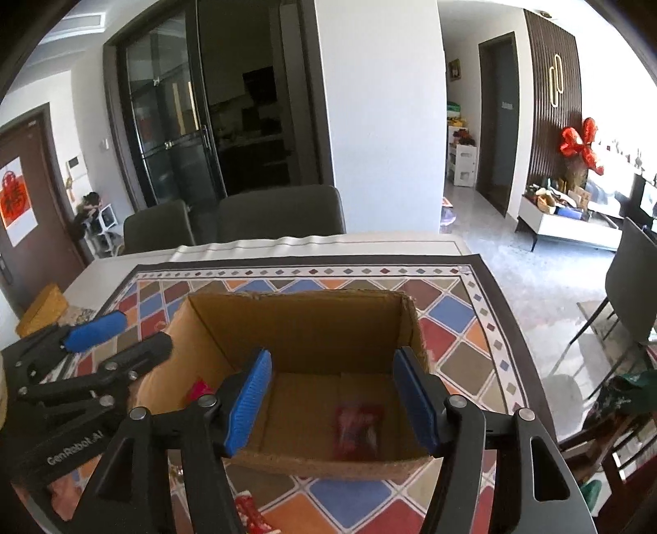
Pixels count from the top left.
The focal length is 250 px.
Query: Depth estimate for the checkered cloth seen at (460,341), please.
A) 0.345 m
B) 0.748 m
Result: A
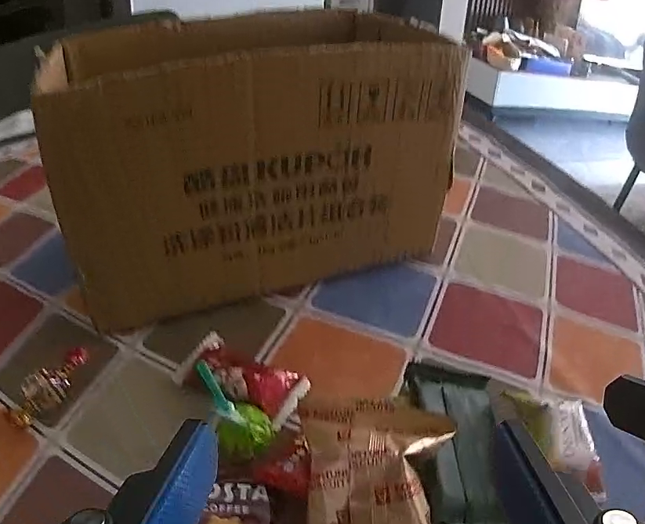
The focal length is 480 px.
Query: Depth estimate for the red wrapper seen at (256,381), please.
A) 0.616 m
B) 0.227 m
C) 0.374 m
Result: B
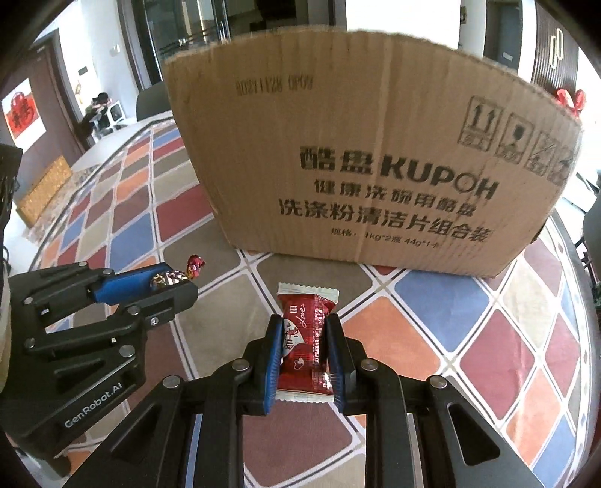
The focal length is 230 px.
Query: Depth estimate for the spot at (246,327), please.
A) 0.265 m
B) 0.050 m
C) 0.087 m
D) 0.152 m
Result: D
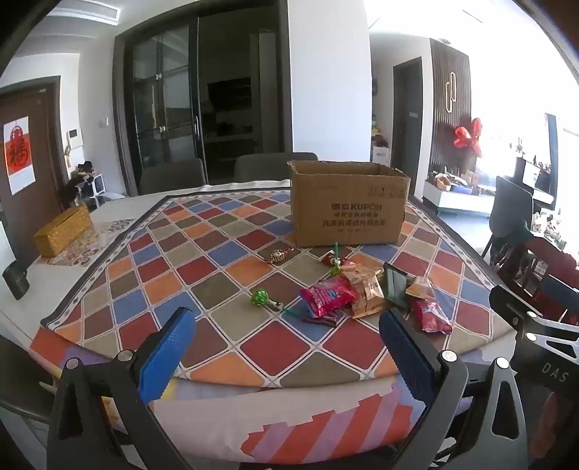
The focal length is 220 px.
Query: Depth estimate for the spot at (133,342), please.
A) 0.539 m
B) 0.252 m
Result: B
